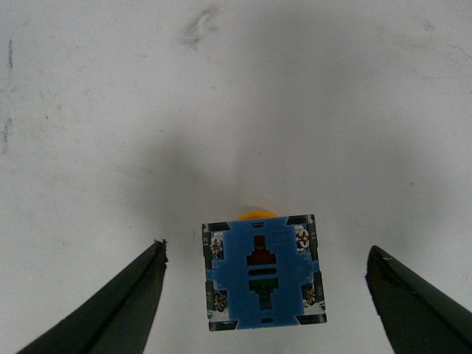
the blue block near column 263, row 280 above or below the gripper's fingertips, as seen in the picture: below
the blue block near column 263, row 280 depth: 3 inches
